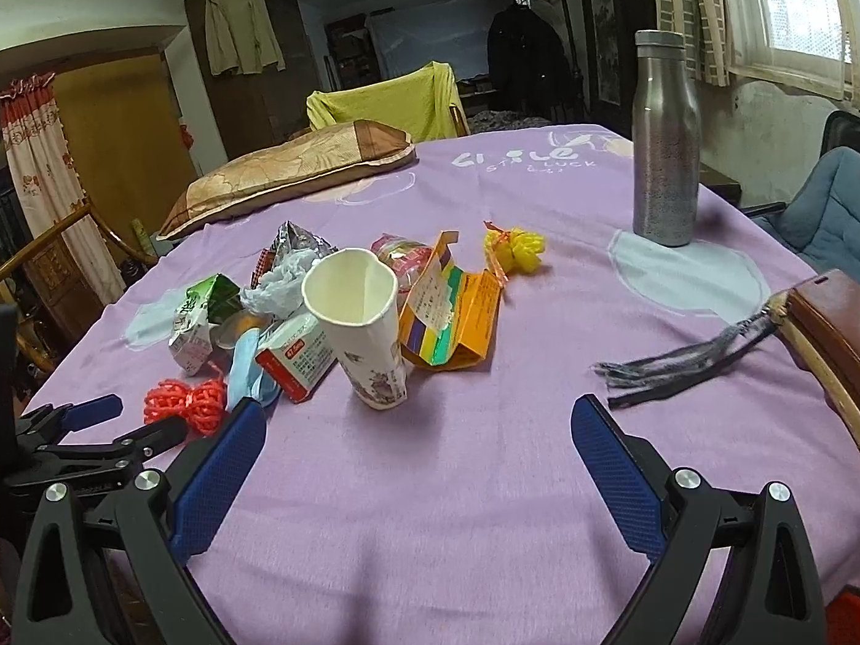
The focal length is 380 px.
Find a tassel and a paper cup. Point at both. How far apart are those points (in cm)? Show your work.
Tassel: at (685, 366), depth ≈ 19.5 cm
Paper cup: at (367, 326), depth ≈ 18.0 cm
Difference across the image ≈ 19.7 cm
Depth difference = 19.5 - 18.0 = 1.5 cm
Straight-line distance = √(difference across the image² + depth difference²) = √(19.7² + 1.5²) = 19.8 cm
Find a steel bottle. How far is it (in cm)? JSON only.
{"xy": [664, 138], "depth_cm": 27.4}
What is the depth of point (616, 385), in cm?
20.2
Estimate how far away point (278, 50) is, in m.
2.019
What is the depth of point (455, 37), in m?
3.683
